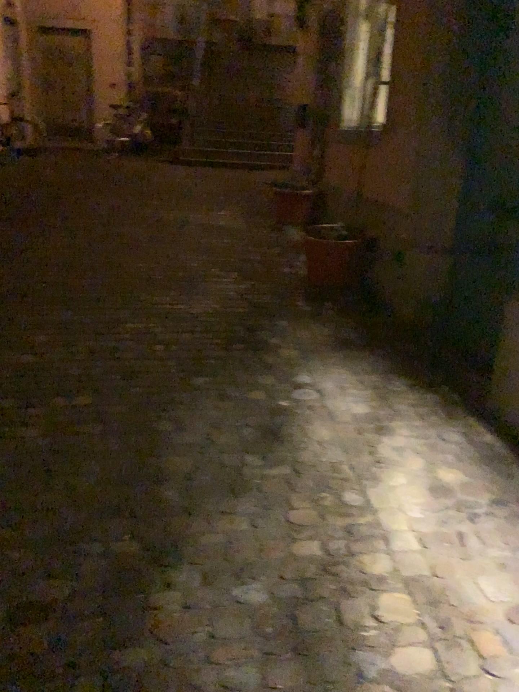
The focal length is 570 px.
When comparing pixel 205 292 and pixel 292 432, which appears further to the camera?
pixel 205 292

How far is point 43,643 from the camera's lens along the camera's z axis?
4.90 feet

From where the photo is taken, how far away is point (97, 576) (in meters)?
1.70

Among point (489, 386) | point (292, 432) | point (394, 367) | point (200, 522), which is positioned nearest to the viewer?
point (200, 522)

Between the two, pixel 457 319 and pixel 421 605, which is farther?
pixel 457 319

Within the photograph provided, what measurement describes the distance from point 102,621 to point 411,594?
2.84ft

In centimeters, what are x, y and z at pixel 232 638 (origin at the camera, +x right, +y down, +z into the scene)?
(-7, 79, 151)

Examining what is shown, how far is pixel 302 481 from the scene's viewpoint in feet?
7.00

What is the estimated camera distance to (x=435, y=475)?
2168 millimetres

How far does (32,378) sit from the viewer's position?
9.19 ft

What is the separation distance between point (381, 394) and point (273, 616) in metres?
1.40

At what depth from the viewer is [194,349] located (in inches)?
126

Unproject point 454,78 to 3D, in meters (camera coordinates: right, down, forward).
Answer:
(1.11, -1.47, 3.24)

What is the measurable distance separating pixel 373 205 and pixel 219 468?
2.69 metres

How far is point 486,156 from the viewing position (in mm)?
2979

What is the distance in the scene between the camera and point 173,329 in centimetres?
343

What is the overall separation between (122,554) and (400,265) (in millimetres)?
2556

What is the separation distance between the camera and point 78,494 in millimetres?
2025

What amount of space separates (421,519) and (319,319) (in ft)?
6.17

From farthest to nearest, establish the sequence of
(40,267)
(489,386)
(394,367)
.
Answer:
(40,267) → (394,367) → (489,386)

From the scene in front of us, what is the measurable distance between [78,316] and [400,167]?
228 centimetres

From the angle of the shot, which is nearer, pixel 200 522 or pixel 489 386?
pixel 200 522

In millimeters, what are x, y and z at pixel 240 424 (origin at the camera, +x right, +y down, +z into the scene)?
(-77, 373, 2488)
